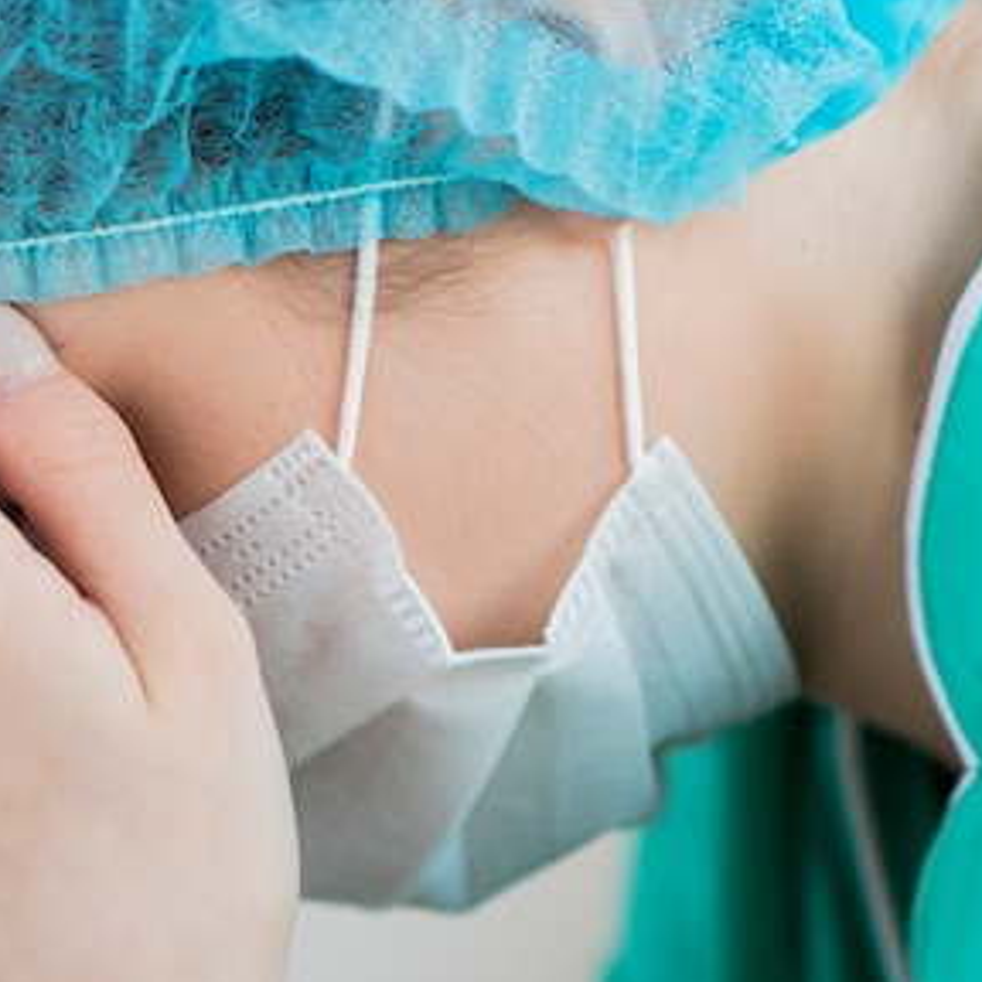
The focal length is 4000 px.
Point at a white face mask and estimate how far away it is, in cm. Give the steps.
Pixel: (482, 714)
Edges: (264, 680), (782, 639)
Span in pixels = √((782 − 264)² + (680 − 639)²) = 520 px
True span ≈ 8.3 cm
Depth = focal length × true span / span in pixels = 4000 × 8.3 / 520 = 63.8 cm
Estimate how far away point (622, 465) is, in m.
0.612
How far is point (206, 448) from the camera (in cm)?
60.3
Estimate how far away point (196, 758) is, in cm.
59.4
